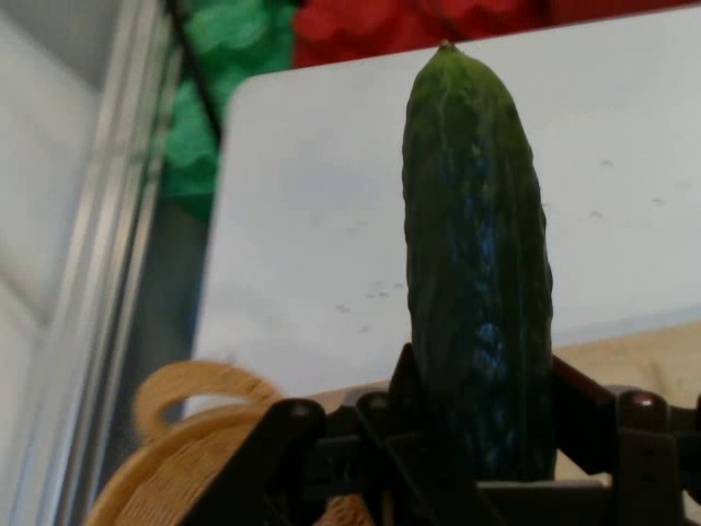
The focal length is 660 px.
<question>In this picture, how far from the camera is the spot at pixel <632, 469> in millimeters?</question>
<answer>~105mm</answer>
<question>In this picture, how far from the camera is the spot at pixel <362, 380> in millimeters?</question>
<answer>~532mm</answer>
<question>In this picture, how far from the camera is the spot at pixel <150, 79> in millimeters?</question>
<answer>~806mm</answer>
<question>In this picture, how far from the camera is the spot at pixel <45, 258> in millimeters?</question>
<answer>~733mm</answer>
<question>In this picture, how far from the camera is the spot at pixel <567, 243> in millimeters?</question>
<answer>~516mm</answer>
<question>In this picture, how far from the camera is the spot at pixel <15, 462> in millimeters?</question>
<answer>~654mm</answer>
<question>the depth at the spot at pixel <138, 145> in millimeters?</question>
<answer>~777mm</answer>
